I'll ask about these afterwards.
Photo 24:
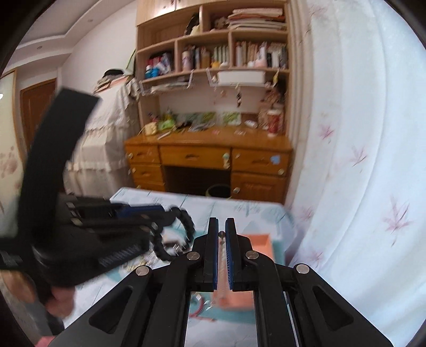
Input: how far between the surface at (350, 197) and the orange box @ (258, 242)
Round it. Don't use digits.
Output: Twenty-six centimetres.
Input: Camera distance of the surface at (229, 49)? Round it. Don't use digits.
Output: Ninety centimetres.
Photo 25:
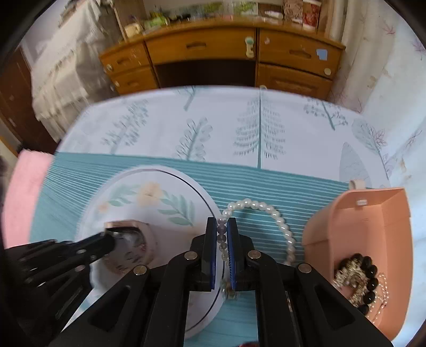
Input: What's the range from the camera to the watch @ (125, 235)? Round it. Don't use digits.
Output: Fifteen centimetres.
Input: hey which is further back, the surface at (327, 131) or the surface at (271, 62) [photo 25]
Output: The surface at (271, 62).
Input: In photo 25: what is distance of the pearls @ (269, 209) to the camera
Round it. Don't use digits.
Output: Fifteen centimetres.
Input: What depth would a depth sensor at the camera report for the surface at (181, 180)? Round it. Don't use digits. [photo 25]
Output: Seventeen centimetres.
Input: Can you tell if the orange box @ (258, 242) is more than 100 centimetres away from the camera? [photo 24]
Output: No.
